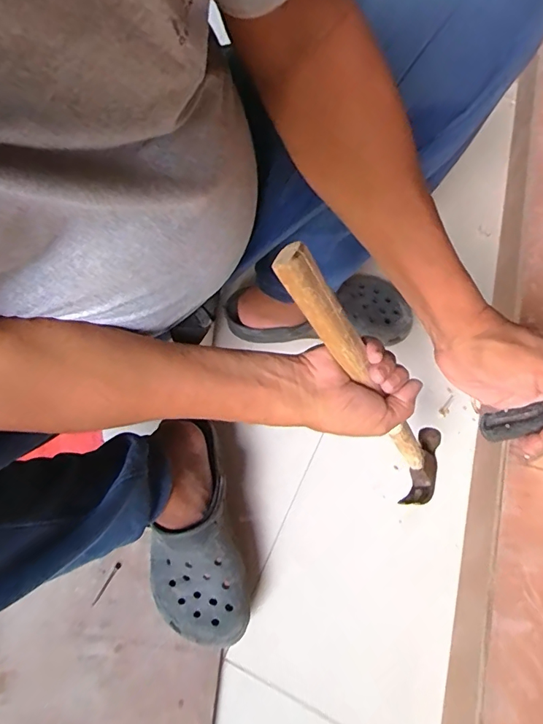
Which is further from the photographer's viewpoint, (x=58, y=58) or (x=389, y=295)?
(x=389, y=295)

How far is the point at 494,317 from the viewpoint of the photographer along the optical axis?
35.4 cm

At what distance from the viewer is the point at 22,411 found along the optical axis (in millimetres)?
311

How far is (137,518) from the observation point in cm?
44.0

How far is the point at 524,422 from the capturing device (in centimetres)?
38.8

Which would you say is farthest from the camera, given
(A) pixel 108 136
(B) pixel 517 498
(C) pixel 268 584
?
(C) pixel 268 584

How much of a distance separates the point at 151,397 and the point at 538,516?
42.2 cm

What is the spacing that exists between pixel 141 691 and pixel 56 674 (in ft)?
0.31

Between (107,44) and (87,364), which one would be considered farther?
(87,364)

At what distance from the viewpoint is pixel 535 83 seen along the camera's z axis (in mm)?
808

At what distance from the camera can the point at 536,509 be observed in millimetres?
491

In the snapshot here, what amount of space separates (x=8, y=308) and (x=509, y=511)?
50.5cm

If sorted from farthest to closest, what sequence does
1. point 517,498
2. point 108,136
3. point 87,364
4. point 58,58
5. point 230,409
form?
point 517,498
point 230,409
point 87,364
point 108,136
point 58,58

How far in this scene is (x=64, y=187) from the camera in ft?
0.74

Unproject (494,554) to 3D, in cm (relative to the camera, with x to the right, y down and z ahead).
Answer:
(23.1, 19.9, 48.0)

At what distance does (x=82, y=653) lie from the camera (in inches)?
22.28

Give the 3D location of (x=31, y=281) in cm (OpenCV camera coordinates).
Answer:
(-15.2, -5.1, 29.4)

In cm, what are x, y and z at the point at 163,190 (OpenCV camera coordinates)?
(-6.5, -10.3, 27.9)

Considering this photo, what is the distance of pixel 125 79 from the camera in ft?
0.74

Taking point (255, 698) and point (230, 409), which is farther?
point (255, 698)

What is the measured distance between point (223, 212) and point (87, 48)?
0.470ft

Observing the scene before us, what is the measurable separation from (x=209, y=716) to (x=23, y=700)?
24.1 centimetres

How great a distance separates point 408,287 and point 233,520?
367 mm
